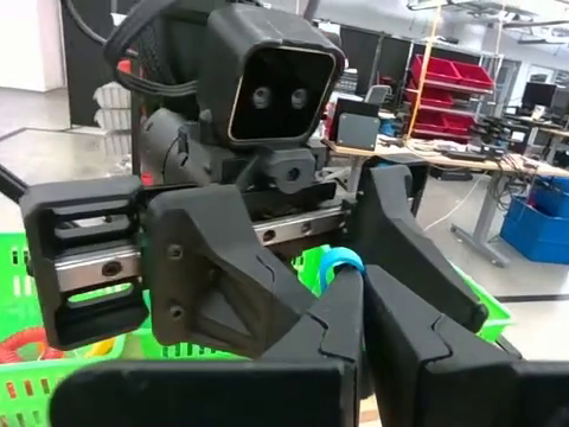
[request] depth of point <177, 310>
In centimeters, please. Digits only.
[reply] 13.4
[request] Can you tell how far point <2, 403> is from the camera, in centimeters? Digits only.
[reply] 20.4
[request] Point <370, 131> — depth, in centimeters? Digits only.
[reply] 216.0
[request] depth of point <21, 324>
In centimeters, please. Digits only.
[reply] 31.1
[request] Can you tell me whether point <231, 259> or point <339, 242> is closer to the camera?
[reply] point <231, 259>
